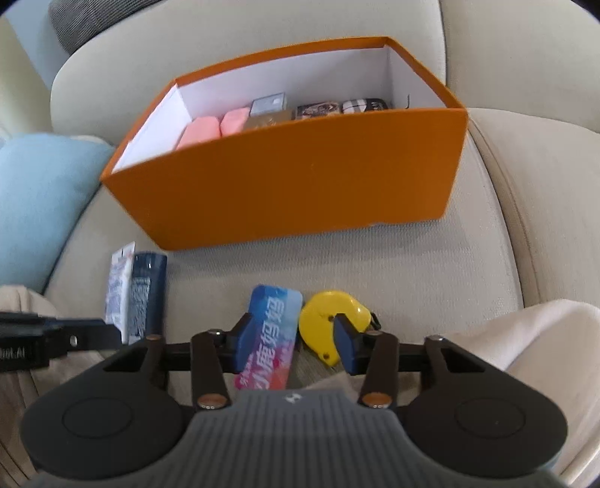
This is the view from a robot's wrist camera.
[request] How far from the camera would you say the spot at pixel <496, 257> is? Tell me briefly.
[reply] Maybe 7.7 inches.
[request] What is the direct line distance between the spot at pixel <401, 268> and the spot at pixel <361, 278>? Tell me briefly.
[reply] approx 1.3 inches
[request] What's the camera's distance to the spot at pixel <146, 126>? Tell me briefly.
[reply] 9.2 inches from the camera.
